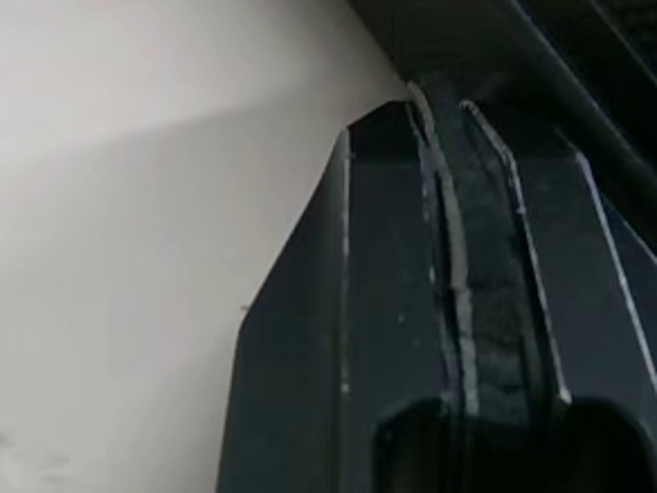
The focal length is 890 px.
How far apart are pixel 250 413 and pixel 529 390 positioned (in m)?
0.018

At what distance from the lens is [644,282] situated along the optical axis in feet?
0.201

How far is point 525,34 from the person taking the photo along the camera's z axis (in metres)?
0.084

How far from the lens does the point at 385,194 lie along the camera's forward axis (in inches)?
2.62

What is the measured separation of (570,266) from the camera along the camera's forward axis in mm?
61

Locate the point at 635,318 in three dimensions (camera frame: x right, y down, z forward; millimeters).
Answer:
(21, 5, 59)

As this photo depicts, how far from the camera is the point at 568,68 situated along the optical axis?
0.081 m

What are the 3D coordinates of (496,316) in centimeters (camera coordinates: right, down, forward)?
(1.1, 0.5, 6.0)

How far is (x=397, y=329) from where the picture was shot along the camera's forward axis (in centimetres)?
5.8

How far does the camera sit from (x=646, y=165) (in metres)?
0.077

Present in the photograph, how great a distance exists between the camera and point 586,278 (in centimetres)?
6.0

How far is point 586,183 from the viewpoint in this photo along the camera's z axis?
6.6cm

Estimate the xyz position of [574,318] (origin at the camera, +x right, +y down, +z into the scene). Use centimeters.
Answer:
(1.6, 0.5, 5.8)
